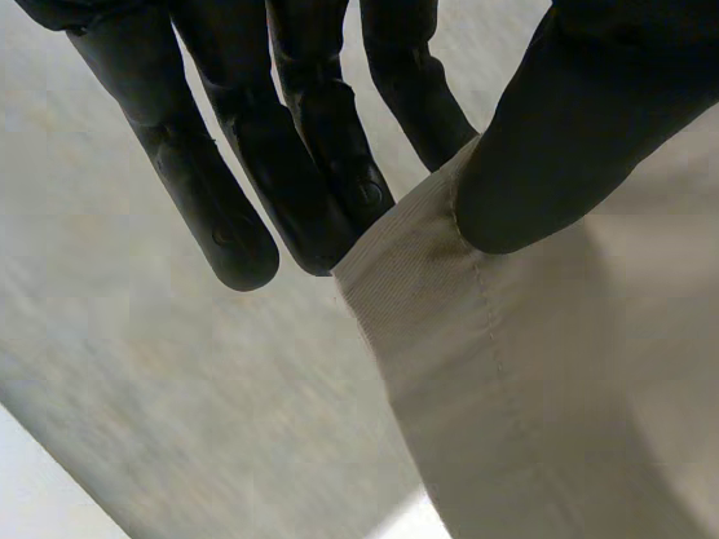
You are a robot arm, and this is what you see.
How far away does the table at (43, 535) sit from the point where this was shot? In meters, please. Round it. 0.62
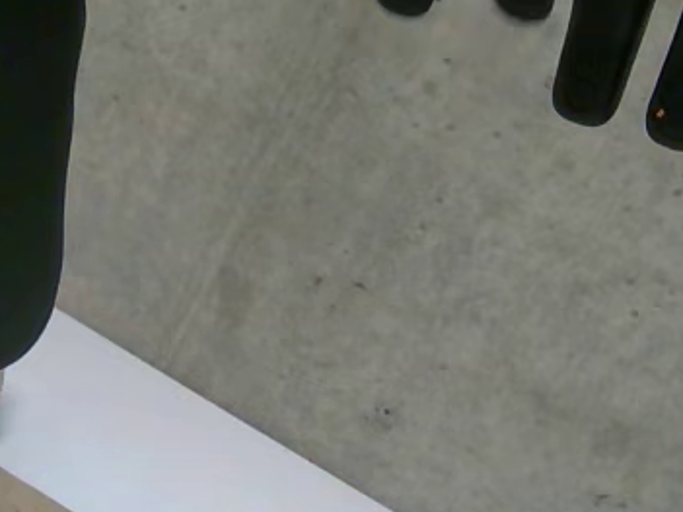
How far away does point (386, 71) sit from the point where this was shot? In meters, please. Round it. 0.69
